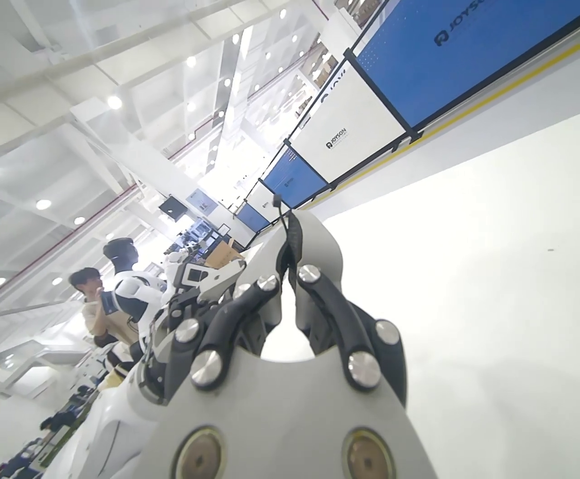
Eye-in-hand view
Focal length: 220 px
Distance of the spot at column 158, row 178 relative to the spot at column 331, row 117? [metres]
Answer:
4.518
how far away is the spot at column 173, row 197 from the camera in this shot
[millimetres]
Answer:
5014
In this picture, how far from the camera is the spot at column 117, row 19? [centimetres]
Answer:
472.3
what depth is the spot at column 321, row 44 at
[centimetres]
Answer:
831.7
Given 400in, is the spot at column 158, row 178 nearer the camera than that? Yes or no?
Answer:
yes
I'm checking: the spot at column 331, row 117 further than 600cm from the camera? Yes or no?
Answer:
no
